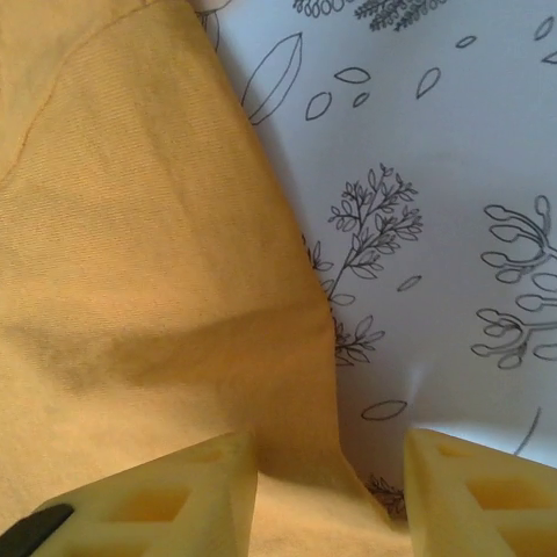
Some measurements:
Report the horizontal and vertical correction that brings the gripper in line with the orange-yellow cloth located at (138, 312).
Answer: To center the orange-yellow cloth on the tool axis, the gripper moves 4.7 centimeters left and 1.6 centimeters up.
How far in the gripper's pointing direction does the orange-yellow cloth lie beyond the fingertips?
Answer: The approach-axis offset between the TCP and the orange-yellow cloth is 3.0 centimeters.
